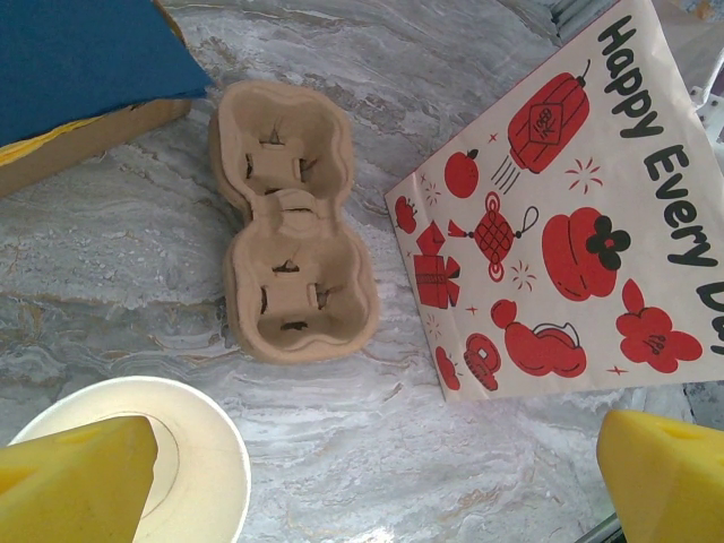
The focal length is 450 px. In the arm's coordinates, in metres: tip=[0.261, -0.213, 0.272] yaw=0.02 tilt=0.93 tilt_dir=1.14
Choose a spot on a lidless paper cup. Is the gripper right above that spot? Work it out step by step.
Lidless paper cup: at (170, 453)
Spot straight below the gripper: (240, 437)
Error right in the image: about -0.014 m
Error up in the image: about -0.010 m
Image right, in the arm's axes = (cos(yaw), sin(yaw)) = (cos(0.02), sin(0.02)) = (1.000, 0.020)
Image up, in the arm's axes = (-sin(yaw), cos(yaw)) = (-0.020, 1.000)
Move = error right * image right + error up * image up = -0.014 * (1.000, 0.020) + (-0.010) * (-0.020, 1.000) = (-0.014, -0.010) m
New position = tip + move = (0.261, -0.213) + (-0.014, -0.010) = (0.247, -0.223) m
Distance to move = sqrt((-0.014)^2 + (-0.010)^2) = 0.017 m
Lined up (within 0.02 m)? 0.017 < 0.02, so yes
